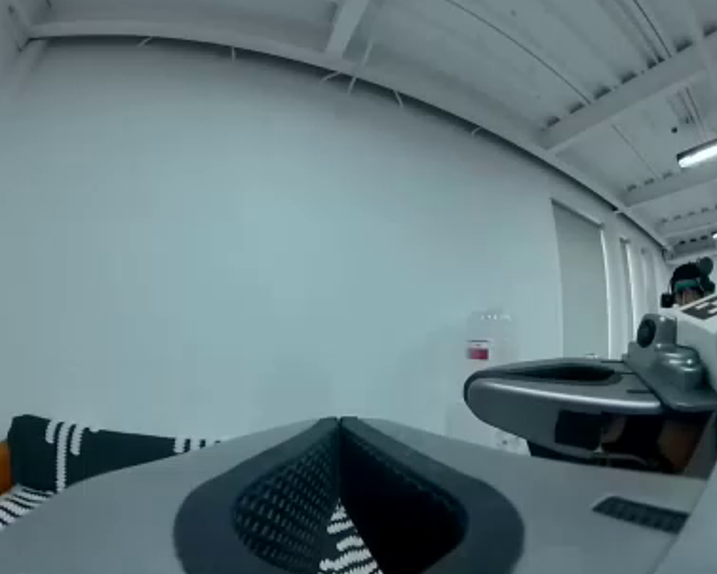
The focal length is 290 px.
How far does the camera sit from pixel (368,31) (millimetres)?
1468 millimetres
Next, the distance between pixel (103,215) and pixel (139,447). I need it in millimetres.
1097 millimetres
hey which is further back, pixel (103,215) or pixel (463,324)
pixel (463,324)
Depth-wise, which is further back, pixel (139,447) or pixel (309,225)?
pixel (309,225)
what is distance of pixel (162,348) to the camera
I need it in millimetres.
1116 millimetres
